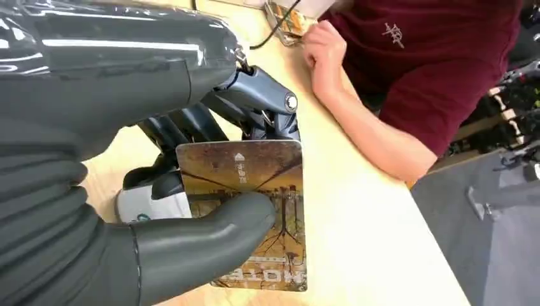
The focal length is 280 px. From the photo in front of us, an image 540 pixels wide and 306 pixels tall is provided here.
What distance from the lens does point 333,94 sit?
0.349 metres

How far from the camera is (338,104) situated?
1.154ft

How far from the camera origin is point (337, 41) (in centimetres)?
34.2

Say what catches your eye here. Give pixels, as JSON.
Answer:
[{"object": "sensor", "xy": [149, 201]}, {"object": "card", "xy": [255, 192]}]
